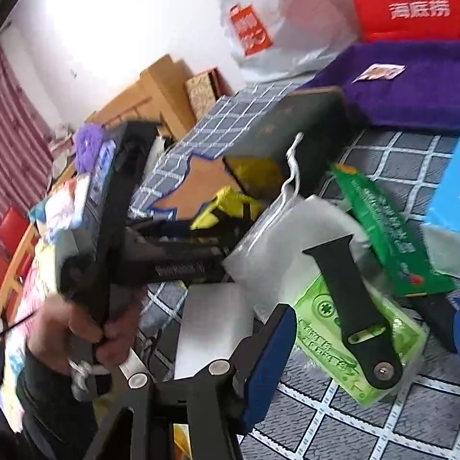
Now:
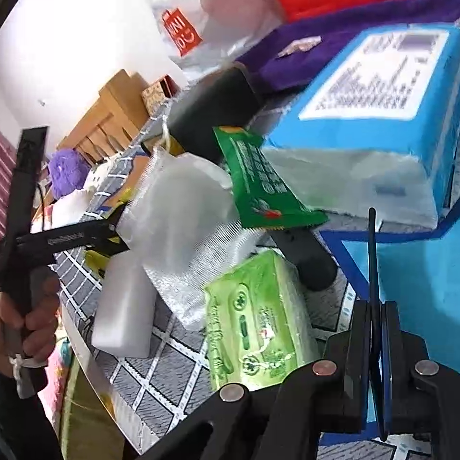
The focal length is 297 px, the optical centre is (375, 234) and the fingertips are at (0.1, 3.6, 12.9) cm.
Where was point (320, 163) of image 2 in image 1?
out of view
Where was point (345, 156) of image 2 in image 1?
out of view
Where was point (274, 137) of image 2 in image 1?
[438, 214]
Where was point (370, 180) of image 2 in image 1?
out of view
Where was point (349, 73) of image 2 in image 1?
out of view
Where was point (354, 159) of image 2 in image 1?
out of view
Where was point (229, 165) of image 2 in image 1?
[357, 214]
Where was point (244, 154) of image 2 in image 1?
[374, 205]
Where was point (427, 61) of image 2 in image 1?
out of view
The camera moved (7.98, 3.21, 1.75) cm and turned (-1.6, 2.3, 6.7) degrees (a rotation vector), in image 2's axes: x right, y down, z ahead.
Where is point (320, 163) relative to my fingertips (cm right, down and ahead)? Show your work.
Match in image 1: out of view, so can't triangulate
Depth ~ 13.8 cm
Right of the camera ~ -2.7 cm
Down from the camera ~ -3.4 cm
From the fingertips = (right, down, depth) - fingertips = (-2.7, -3.4, 13.8) - (0.1, 3.6, 12.9) = (-2.8, -7.0, 0.9) cm
Is that point where the fingertips would close? no
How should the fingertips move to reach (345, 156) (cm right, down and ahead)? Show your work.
Match in image 1: out of view, so can't triangulate
Depth ~ 12.8 cm
Right of the camera = (x - centre x) * depth / focal length = (345 - 375) * 12.8 / 297 = -1.3 cm
Down from the camera = (y - centre y) * depth / focal length = (156 - 234) * 12.8 / 297 = -3.4 cm
From the fingertips = (right, down, depth) - fingertips = (-1.3, -3.4, 12.8) - (0.1, 3.6, 12.9) = (-1.4, -7.0, -0.1) cm
Is that point where the fingertips would close? no
